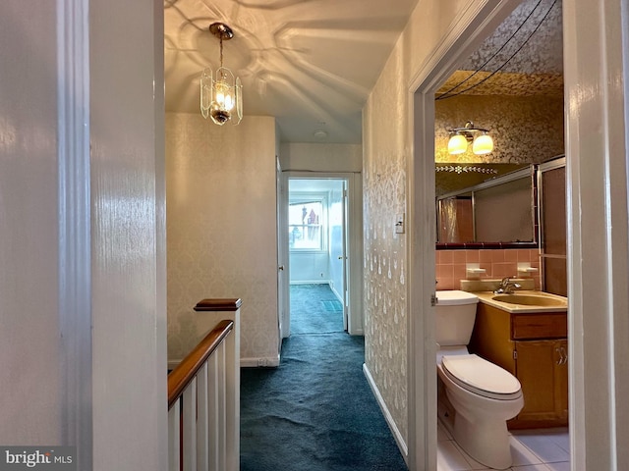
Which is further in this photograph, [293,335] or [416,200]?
[293,335]

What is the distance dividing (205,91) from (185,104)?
1.03m

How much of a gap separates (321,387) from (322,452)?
2.42ft

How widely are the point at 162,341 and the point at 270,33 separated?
1823 mm

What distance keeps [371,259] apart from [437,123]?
1.26 metres

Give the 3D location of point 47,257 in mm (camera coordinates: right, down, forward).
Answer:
(-257, 21, 279)

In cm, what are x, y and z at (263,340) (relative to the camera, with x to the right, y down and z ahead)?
(-51, 105, 290)

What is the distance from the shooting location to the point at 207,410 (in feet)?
3.67

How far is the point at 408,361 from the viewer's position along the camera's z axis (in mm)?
1590

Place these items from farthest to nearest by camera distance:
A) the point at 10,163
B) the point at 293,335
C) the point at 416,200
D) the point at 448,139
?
the point at 293,335 → the point at 448,139 → the point at 416,200 → the point at 10,163

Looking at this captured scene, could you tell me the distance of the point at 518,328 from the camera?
1.83 m

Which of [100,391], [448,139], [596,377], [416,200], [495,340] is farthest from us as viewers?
[448,139]

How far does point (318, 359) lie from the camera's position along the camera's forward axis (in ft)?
9.81

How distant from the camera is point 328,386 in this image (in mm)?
2449

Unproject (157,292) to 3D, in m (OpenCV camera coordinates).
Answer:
(-0.27, 0.10, 0.49)

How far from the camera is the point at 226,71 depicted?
5.87 feet

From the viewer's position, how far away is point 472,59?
1992 millimetres

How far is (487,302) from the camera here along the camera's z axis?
2.02m

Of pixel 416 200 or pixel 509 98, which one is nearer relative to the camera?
pixel 416 200

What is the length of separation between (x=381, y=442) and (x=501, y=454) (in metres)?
0.65

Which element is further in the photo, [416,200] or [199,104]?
[199,104]

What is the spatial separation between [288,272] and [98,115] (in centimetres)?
333

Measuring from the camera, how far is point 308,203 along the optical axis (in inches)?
317
